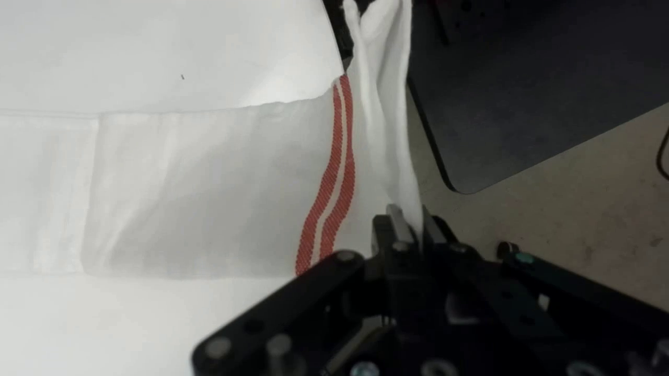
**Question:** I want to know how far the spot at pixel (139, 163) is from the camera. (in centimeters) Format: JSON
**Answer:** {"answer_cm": 35.6}

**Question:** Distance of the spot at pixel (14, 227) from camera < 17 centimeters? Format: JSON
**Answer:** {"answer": false}

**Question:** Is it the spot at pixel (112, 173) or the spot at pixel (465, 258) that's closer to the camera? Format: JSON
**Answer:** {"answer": "spot at pixel (465, 258)"}

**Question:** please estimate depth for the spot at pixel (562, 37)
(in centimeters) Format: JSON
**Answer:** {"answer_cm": 37.6}

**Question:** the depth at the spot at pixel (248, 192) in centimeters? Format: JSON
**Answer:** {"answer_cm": 36.8}

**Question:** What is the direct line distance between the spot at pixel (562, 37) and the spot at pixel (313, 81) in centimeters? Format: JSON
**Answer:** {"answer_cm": 24.8}

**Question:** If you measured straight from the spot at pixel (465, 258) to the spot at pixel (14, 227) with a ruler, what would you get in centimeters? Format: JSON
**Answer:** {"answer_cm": 39.5}

